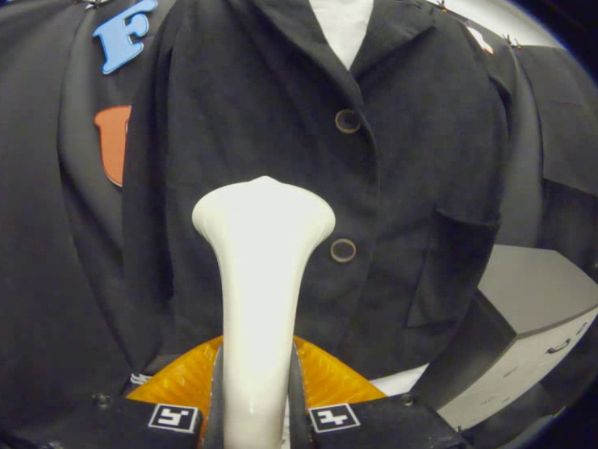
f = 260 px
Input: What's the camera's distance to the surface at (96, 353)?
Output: about 685 millimetres
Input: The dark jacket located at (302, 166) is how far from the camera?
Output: about 214 millimetres
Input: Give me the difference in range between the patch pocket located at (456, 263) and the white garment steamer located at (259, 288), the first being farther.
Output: about 126 millimetres
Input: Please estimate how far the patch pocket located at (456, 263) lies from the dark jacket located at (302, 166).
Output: about 202 millimetres
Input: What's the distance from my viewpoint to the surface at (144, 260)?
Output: about 246 millimetres
